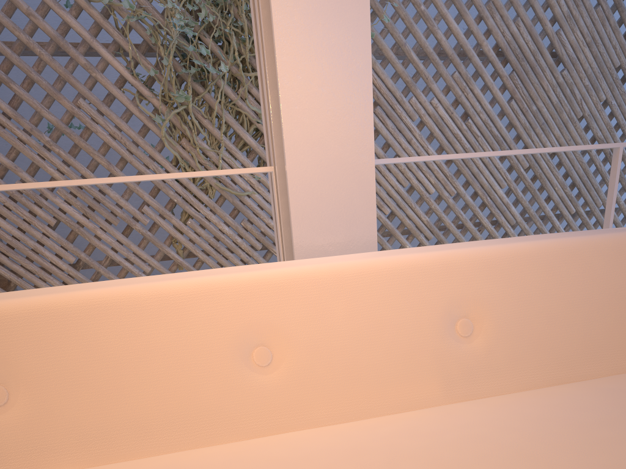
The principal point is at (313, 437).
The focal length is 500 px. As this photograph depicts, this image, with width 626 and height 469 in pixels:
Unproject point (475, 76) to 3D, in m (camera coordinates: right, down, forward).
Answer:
(0.80, -1.78, 2.48)

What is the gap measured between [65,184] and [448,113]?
7.45ft

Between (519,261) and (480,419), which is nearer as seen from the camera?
(480,419)

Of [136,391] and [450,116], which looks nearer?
[136,391]

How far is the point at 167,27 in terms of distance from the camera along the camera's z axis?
1.93 meters

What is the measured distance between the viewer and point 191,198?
216 centimetres

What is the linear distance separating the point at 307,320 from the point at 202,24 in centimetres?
218

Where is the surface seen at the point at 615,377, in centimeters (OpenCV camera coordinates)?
(33, -6, 55)

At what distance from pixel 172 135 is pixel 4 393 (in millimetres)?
2047

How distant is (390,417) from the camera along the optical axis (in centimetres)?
50

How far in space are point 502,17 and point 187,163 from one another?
167 cm

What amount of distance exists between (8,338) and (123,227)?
11.1ft

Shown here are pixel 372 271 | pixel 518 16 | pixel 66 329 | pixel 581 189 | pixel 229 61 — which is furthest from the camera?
pixel 581 189

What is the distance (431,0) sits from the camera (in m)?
2.25

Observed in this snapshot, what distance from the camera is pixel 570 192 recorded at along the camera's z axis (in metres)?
2.83

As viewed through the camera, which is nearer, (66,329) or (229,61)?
(66,329)

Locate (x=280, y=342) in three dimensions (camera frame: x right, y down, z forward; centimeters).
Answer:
(-3, -9, 50)

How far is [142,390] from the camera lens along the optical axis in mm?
472

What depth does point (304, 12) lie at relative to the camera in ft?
2.38

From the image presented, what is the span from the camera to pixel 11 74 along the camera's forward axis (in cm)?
296

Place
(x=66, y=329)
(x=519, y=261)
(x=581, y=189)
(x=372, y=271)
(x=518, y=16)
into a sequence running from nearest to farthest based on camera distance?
1. (x=66, y=329)
2. (x=372, y=271)
3. (x=519, y=261)
4. (x=518, y=16)
5. (x=581, y=189)

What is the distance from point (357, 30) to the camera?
2.47 ft

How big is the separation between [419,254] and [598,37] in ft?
10.1
